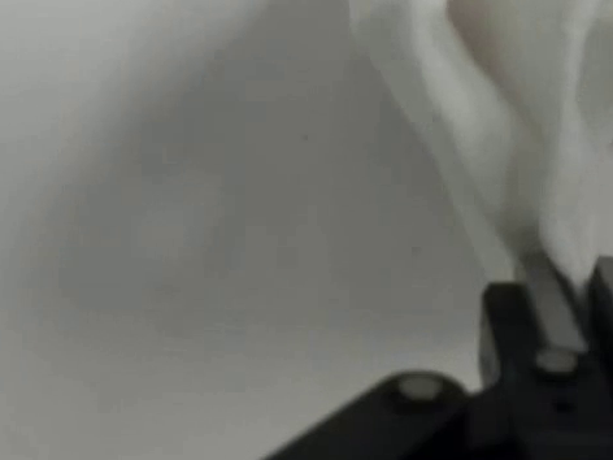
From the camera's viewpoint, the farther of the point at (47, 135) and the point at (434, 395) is the point at (47, 135).
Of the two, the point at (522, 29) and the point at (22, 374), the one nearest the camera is the point at (522, 29).
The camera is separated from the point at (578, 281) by 0.160 m.
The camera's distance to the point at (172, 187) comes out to 0.337 m.
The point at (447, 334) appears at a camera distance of 0.345 m.
